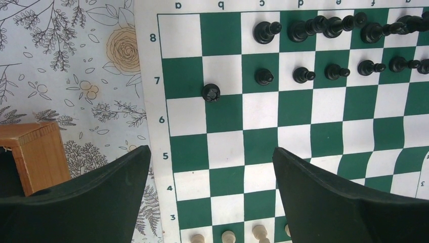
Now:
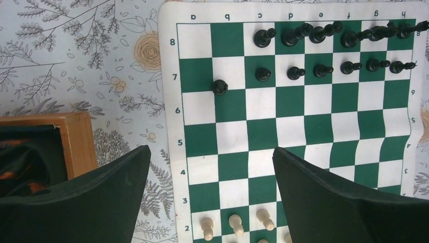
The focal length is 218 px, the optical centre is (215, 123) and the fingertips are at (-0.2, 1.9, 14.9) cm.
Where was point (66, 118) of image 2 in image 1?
[19, 139]
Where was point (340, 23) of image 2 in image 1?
[363, 15]
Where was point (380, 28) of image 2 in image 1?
[412, 18]
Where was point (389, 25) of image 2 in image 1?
[424, 16]
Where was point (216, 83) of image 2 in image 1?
[207, 88]
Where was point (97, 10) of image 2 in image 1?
out of view
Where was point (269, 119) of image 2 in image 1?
[270, 128]
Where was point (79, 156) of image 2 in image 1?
[43, 178]
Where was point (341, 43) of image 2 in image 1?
[361, 37]
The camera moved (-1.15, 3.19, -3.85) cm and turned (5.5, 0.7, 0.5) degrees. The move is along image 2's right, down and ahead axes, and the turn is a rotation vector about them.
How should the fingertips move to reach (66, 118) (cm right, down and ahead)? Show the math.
Match in image 1: (19, 139)
Lens distortion: small
With the camera's turn undone = (19, 139) rotated by (-5.5, -0.7, -0.5) degrees = (12, 162)
Disparity in x = 12 - 66 = -54 px
Pixels from centre = 12 - 215 = -203 px
Depth = (focal length × move right - pixels from centre × move ahead) / disparity = (218 × (-1.15) - (-203) × (-3.85)) / (-54) = (-250.7 - 781.55) / (-54) = -1032.25 / (-54) = 19.1 cm
Right of the camera ≈ -13.2 cm
Down from the camera ≈ -0.5 cm
Offset = (right, down, depth) - fingertips = (-13.2, -0.5, 19.1) - (-0.2, 1.9, 14.9) = (-13.0, -2.4, 4.2) cm
Between the fingers? no
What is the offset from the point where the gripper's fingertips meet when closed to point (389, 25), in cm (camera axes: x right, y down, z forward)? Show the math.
Match in image 1: (424, 16)
Lens distortion: small, but there's too little parallax to triangulate reliably
Depth ≈ 25.1 cm
Right of the camera ≈ 20.3 cm
Down from the camera ≈ -11.5 cm
Offset = (right, down, depth) - fingertips = (20.3, -11.5, 25.1) - (-0.2, 1.9, 14.9) = (20.5, -13.4, 10.2) cm
Between the fingers? no
